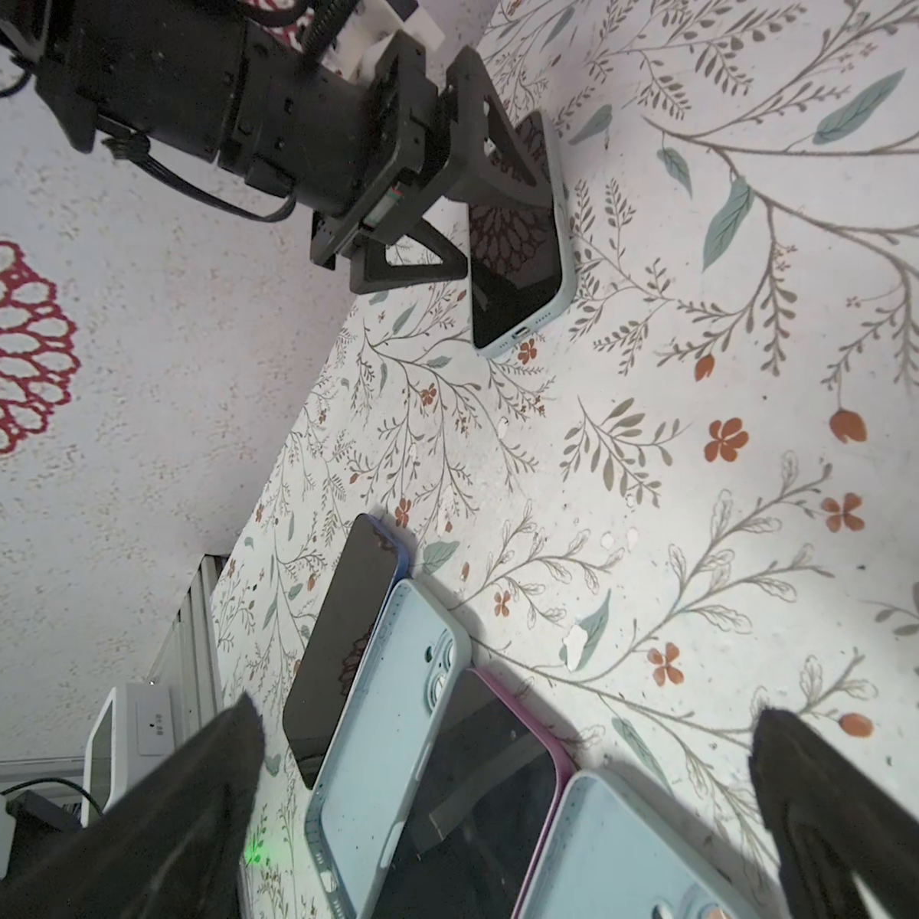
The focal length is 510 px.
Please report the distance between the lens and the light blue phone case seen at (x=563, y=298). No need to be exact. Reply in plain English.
It's roughly 271 mm from the lens.
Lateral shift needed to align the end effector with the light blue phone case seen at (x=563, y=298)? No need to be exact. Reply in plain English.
Roughly 31 mm to the right for the light blue phone case seen at (x=563, y=298).
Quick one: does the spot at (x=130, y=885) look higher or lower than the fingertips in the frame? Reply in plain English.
In the frame, the spot at (x=130, y=885) appears lower than the fingertips.
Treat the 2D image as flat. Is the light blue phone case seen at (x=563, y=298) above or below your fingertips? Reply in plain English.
The light blue phone case seen at (x=563, y=298) appears above the fingertips in the 2D image.
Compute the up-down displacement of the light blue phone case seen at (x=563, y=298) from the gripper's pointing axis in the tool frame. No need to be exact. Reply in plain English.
31 mm up relative to the gripper axis.
